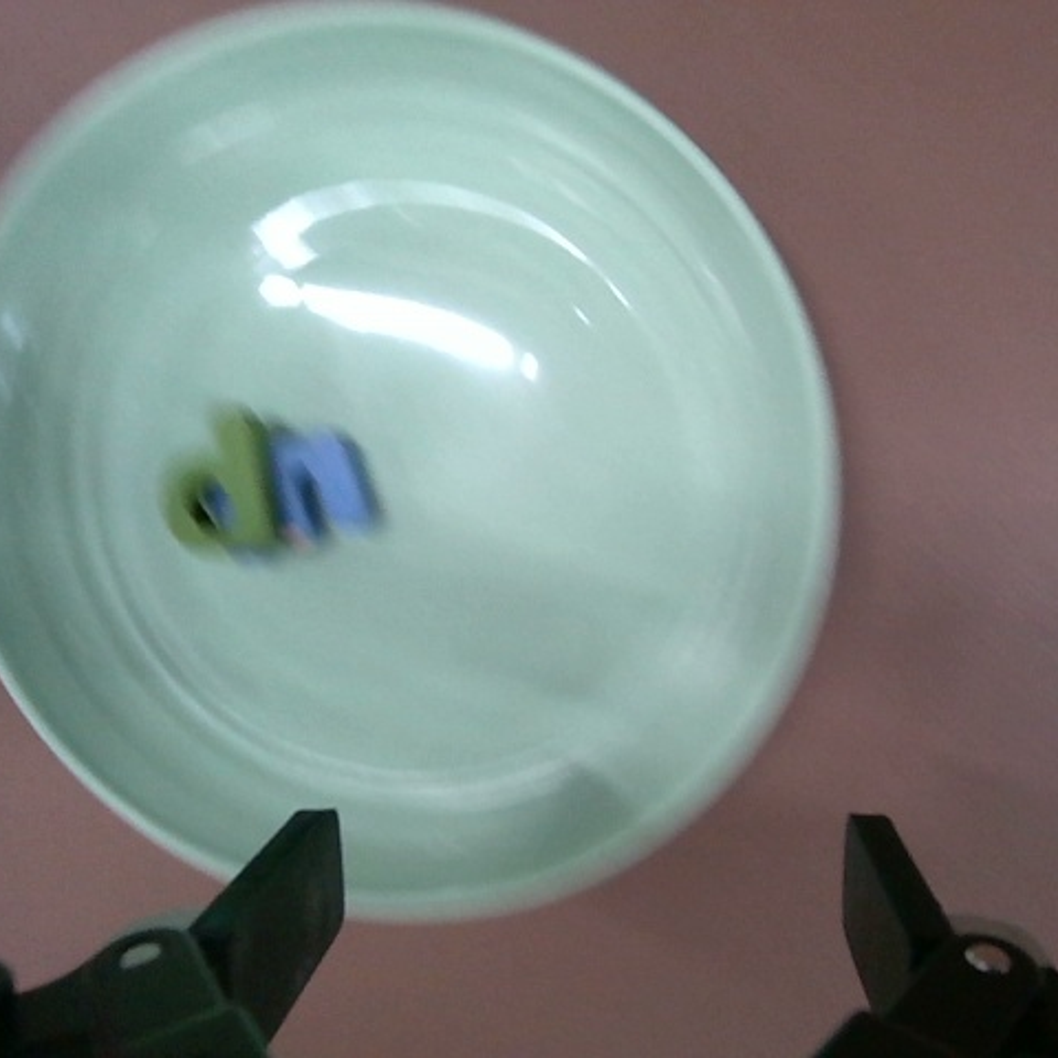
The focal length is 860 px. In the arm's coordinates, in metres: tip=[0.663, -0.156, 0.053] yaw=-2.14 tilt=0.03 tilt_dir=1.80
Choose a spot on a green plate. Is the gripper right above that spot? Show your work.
Green plate: pixel (397, 230)
Spot straight below the gripper: (606, 780)
Offset right in the picture ≈ -0.047 m
Offset up in the picture ≈ 0.131 m
Picture right, in the arm's axes = (cos(yaw), sin(yaw)) = (cos(-2.14), sin(-2.14)) = (-0.539, -0.842)
Picture up, in the arm's axes = (-sin(yaw), cos(yaw)) = (0.842, -0.539)
Move = offset right * picture right + offset up * picture up = -0.047 * (-0.539, -0.842) + 0.131 * (0.842, -0.539) = (0.136, -0.031) m
Goal = tip + move = (0.663, -0.156) + (0.136, -0.031) = (0.799, -0.187) m
Distance to move = sqrt(0.136^2 + (-0.031)^2) = 0.139 m
Lined up (within 0.02 m)? 0.139 >= 0.02, so no
